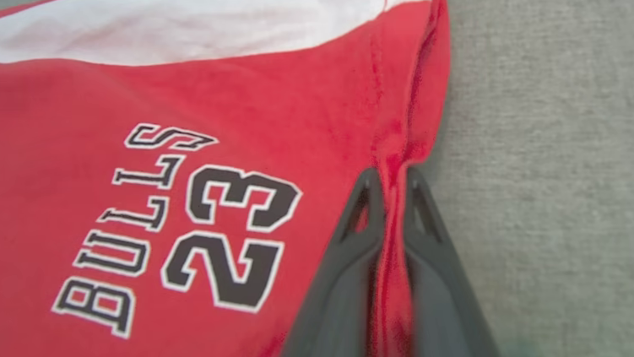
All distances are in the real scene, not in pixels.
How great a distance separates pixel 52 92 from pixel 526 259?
0.610ft

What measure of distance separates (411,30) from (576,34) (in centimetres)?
5.3

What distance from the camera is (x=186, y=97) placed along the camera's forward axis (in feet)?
0.524

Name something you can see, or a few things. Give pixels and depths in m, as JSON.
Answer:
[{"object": "garment", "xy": [108, 137], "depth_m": 0.162}]

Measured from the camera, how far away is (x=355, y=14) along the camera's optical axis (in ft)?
0.475

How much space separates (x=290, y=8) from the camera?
0.158 metres

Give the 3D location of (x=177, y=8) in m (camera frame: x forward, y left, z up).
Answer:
(0.174, 0.056, 0.069)

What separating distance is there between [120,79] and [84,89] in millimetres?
14

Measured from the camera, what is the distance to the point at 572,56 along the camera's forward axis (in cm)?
11.4

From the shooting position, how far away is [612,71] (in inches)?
4.23

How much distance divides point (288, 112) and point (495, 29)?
0.249 ft

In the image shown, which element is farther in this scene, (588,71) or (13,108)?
(13,108)

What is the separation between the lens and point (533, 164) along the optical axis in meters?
0.106

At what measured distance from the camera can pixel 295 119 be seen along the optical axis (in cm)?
13.8

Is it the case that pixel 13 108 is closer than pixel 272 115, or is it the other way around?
pixel 272 115

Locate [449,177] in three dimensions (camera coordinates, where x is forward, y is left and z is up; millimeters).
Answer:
(114, -38, 0)

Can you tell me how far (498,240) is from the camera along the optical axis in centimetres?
10.2

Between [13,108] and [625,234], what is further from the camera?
[13,108]
